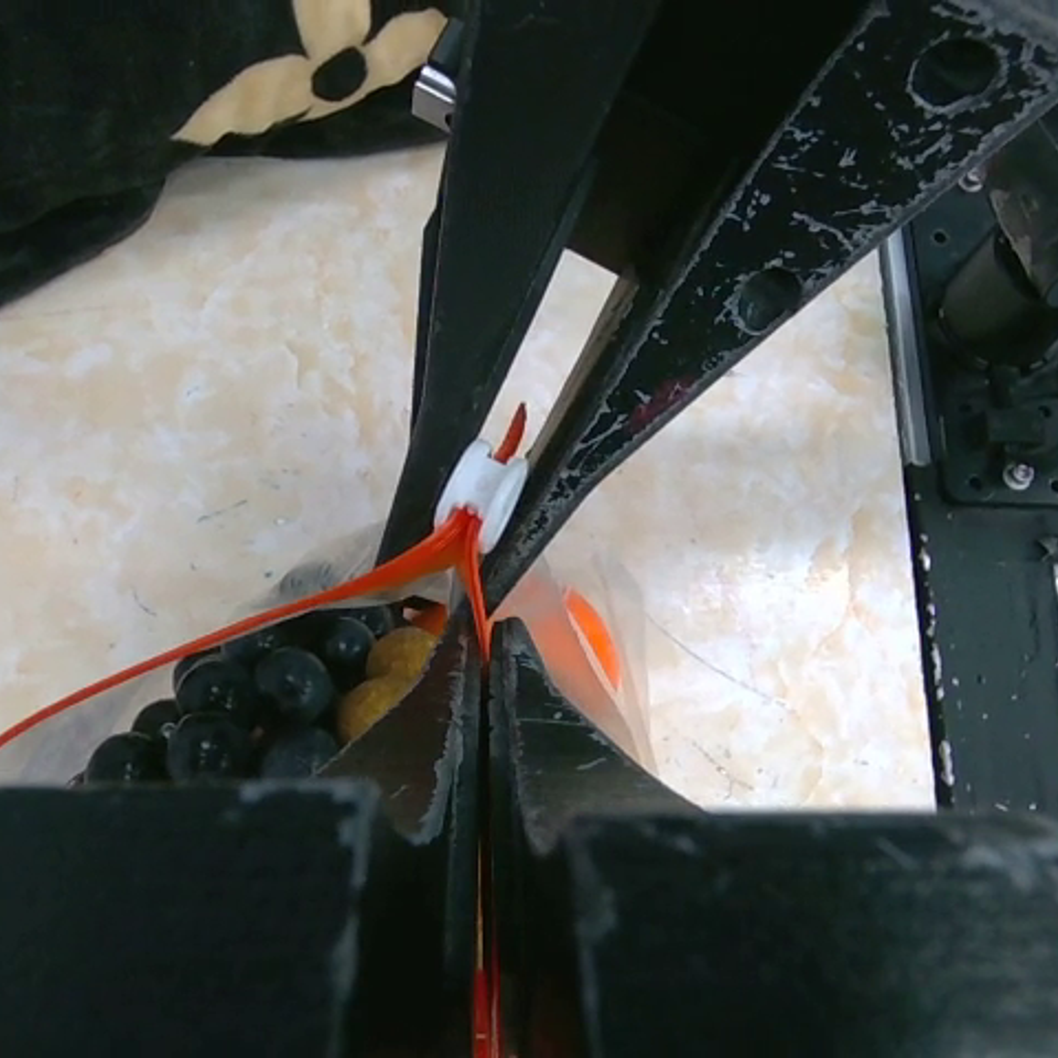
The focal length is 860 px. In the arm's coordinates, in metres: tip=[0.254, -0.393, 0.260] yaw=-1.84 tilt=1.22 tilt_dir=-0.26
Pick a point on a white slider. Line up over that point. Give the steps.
White slider: pixel (486, 486)
Going straight down, the gripper lands at: (513, 762)
Error right in the picture ≈ 0.000 m
Error up in the picture ≈ 0.018 m
Picture right, in the arm's axes = (cos(yaw), sin(yaw)) = (cos(-1.84), sin(-1.84)) = (-0.266, -0.964)
Picture up, in the arm's axes = (-sin(yaw), cos(yaw)) = (0.964, -0.266)
Move = error right · picture right + error up · picture up = 0.000 · (-0.266, -0.964) + 0.018 · (0.964, -0.266) = (0.017, -0.005) m
Goal = tip + move = (0.254, -0.393) + (0.017, -0.005) = (0.271, -0.398) m
Distance to move = √(0.017² + (-0.005)²) = 0.018 m
Lined up before moving (within 0.02 m)? 0.018 < 0.02, so yes
